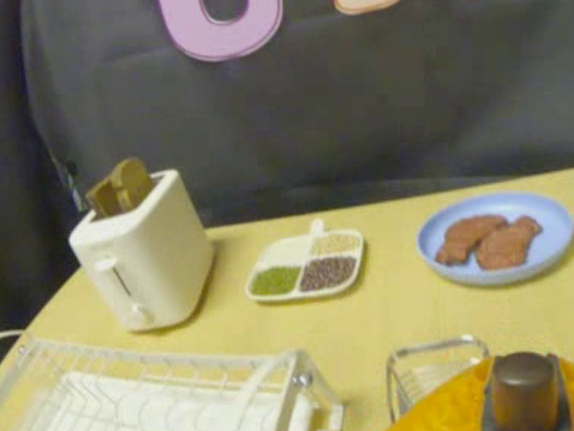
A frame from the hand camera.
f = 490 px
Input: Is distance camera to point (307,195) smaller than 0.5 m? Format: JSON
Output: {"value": false}
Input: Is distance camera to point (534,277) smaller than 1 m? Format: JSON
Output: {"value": true}
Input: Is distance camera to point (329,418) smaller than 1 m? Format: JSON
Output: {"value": true}
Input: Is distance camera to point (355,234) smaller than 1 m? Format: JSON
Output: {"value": true}
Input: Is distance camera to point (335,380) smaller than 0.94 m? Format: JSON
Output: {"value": true}
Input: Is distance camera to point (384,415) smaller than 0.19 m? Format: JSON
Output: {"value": false}
